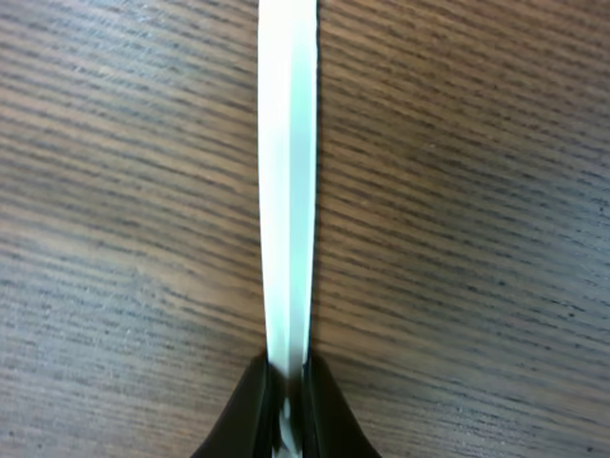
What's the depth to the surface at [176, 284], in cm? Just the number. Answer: 9.1
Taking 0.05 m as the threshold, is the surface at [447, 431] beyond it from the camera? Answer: Yes
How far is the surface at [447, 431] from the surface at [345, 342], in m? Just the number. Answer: 0.037
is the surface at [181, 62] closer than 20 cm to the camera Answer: Yes
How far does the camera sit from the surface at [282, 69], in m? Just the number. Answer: 0.078
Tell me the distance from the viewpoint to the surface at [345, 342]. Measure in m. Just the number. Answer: 0.096
